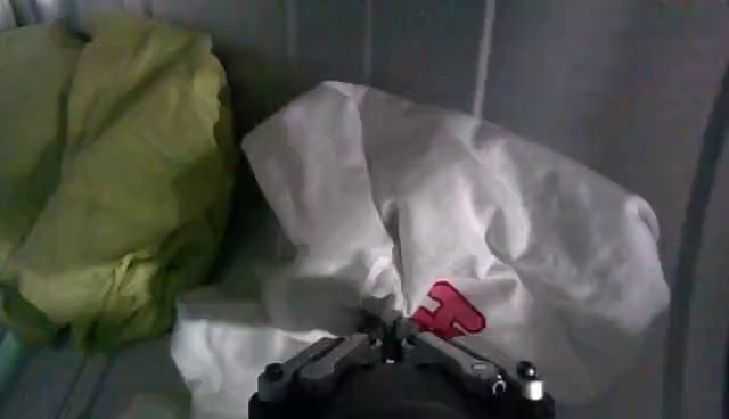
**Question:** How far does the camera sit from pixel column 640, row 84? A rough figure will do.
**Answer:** Somewhere near 17 centimetres.

